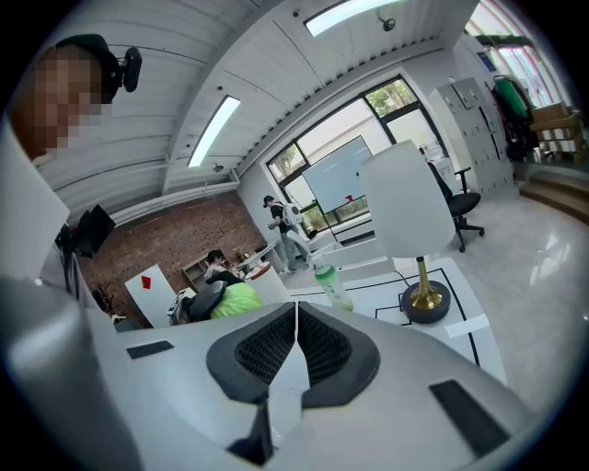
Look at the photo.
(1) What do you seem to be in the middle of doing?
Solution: Possibly reaching toward items on a table
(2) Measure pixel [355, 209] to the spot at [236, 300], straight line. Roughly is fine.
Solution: approx. 10 ft
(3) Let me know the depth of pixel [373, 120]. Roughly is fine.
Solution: approx. 7 ft
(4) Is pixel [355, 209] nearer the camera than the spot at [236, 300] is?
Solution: no
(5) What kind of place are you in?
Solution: A bright workshop-like office
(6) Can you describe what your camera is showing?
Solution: A fisheye view past a gripper with dark ribbed fingers shows a white table with a lamp and a green-capped bottle, with people, a whiteboard and large windows in the room beyond.
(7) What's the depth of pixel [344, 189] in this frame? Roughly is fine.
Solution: approx. 7 ft
